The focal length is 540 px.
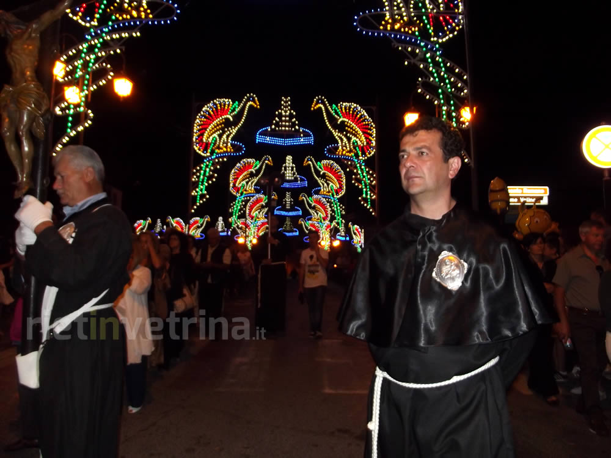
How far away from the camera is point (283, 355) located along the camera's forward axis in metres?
8.78

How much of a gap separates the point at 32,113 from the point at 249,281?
2643cm

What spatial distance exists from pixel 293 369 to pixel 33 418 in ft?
13.2

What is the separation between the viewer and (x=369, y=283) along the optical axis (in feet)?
8.49

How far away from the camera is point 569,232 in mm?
6422

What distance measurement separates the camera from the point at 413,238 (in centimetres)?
253

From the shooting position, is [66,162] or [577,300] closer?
[66,162]

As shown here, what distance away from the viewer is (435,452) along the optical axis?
7.34ft

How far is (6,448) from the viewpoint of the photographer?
15.1 ft

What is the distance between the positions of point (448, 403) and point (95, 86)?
30.7 ft

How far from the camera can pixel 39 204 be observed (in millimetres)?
2924

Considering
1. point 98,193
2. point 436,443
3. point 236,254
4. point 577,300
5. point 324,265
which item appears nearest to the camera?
point 436,443

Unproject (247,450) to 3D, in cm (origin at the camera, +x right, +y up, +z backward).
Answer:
(-50, -191, -465)

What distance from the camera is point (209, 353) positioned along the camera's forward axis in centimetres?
899

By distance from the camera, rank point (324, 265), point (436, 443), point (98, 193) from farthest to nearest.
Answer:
point (324, 265)
point (98, 193)
point (436, 443)

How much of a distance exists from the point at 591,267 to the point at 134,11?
311 inches

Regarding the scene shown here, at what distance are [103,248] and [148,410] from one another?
11.5 feet

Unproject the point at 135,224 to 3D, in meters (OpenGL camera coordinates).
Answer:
(-7.88, 0.21, -24.98)

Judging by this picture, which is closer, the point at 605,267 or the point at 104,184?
the point at 104,184

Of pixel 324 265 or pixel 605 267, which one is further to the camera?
pixel 324 265

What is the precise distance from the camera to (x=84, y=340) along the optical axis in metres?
2.94

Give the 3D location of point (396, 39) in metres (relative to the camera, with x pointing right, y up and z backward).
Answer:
(1.84, 3.81, -10.88)

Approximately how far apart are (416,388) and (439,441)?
0.23 metres
